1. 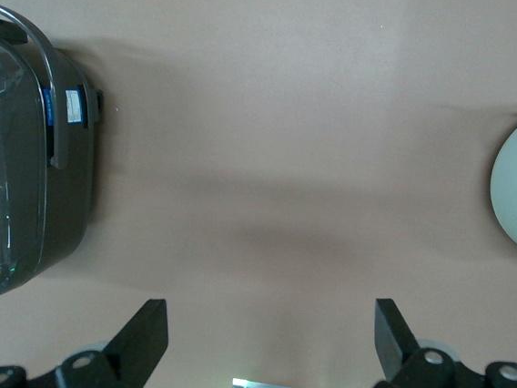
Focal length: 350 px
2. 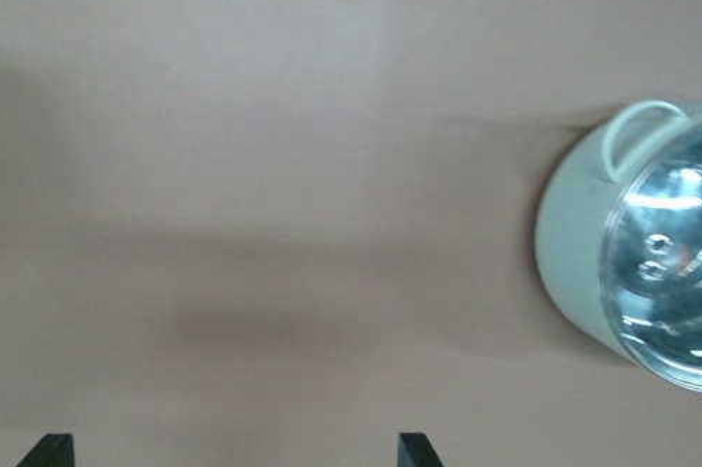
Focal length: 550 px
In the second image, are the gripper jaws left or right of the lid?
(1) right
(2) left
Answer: 2
